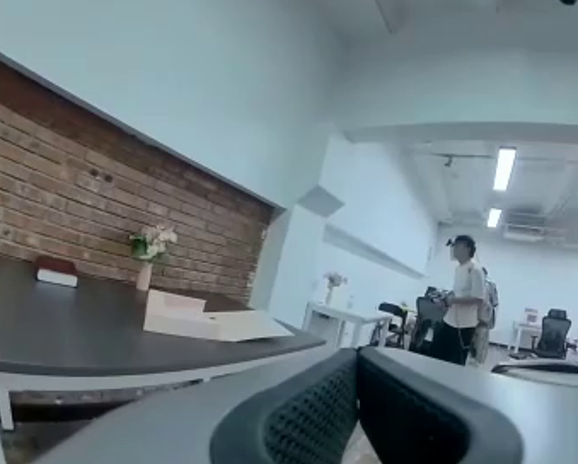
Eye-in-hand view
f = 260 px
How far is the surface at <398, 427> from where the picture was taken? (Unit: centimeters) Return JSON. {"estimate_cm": 7.4}
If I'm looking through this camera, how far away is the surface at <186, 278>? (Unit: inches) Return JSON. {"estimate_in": 58.7}
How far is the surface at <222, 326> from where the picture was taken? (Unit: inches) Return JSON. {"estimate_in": 39.1}
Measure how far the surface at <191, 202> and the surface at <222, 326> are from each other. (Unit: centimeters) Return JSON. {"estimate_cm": 76.6}
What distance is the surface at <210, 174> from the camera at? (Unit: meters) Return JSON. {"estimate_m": 1.532}
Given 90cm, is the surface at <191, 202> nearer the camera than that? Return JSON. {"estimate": false}
